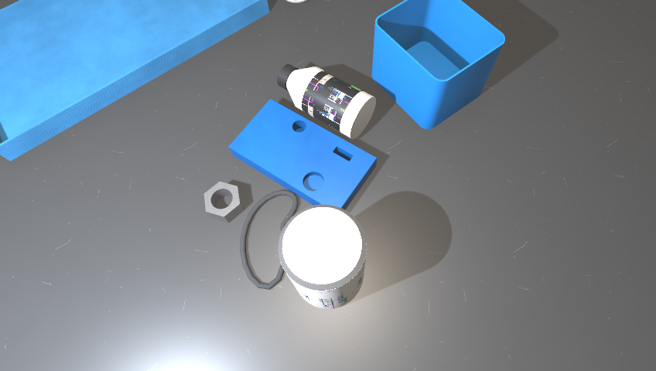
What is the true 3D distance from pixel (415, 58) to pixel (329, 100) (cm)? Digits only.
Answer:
16
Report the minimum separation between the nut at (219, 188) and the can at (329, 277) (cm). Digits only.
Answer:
9
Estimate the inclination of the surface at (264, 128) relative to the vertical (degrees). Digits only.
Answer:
90
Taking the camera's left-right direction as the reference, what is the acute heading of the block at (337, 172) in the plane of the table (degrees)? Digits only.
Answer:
34
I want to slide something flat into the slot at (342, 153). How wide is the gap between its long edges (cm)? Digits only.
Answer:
1
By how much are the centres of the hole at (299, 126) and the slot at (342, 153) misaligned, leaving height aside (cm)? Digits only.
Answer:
6
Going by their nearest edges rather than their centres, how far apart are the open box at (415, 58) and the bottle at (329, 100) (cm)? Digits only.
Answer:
3
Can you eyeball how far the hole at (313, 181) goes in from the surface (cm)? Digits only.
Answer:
1
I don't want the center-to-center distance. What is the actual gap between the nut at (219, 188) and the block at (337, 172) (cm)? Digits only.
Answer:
3
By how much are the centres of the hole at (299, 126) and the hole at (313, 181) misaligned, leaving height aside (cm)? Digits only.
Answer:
8
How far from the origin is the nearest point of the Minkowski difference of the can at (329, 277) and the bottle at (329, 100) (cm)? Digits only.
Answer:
12
